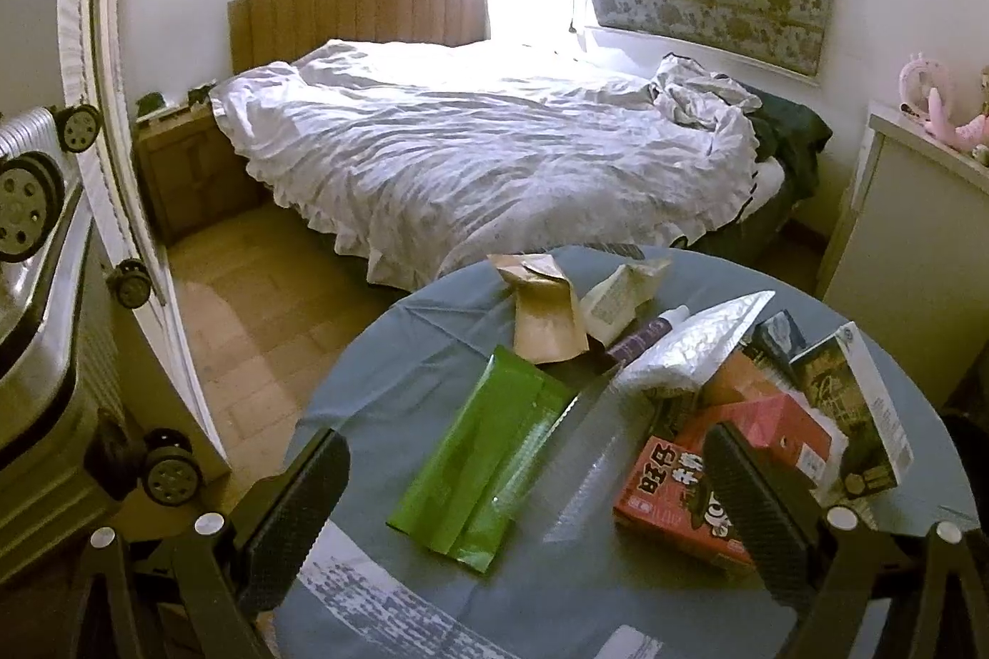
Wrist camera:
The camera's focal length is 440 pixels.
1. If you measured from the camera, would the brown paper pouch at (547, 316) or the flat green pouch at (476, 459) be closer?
The flat green pouch, by the look of it.
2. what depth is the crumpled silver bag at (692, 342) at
Looks like 10.4 in.
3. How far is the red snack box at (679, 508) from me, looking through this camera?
Its depth is about 8.1 in.
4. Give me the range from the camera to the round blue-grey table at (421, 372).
Close to 12.2 in.
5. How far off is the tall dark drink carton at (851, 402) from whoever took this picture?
Maybe 9.2 in.
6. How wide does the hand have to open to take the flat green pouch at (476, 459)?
I'd put it at 2.3 in.
